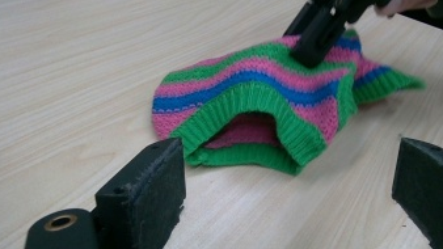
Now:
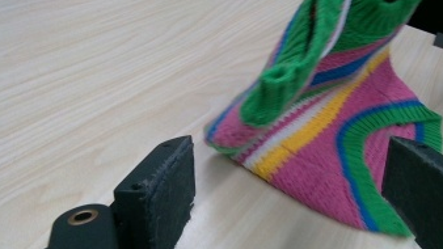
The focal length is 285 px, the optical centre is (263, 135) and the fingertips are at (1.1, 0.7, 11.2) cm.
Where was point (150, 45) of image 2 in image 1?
[176, 31]
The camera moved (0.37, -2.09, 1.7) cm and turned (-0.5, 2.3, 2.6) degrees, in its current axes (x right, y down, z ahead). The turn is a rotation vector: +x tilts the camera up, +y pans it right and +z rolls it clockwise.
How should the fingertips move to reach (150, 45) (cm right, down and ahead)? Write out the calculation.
In image 1: (176, 31)
Lens distortion: small
Without the rotation = (176, 31) rotated by (0.5, -2.3, -2.6) degrees = (158, 31)
Parallax in y = 31 - 45 = -14 px
Pixels from centre = 31 - 135 = -104 px
Depth = (focal length * move down - pixels from centre * move ahead) / parallax = (285 * (-2.09) - (-104) * 1.7) / (-14) = (-595.65 - (-176.8)) / (-14) = -418.85 / (-14) = 29.9 cm
Right of the camera ≈ -12.0 cm
Down from the camera ≈ -9.6 cm
From the fingertips = (right, down, depth) - fingertips = (-12.0, -9.6, 29.9) - (1.1, 0.7, 11.2) = (-13.1, -10.3, 18.7) cm
Between the fingers? no
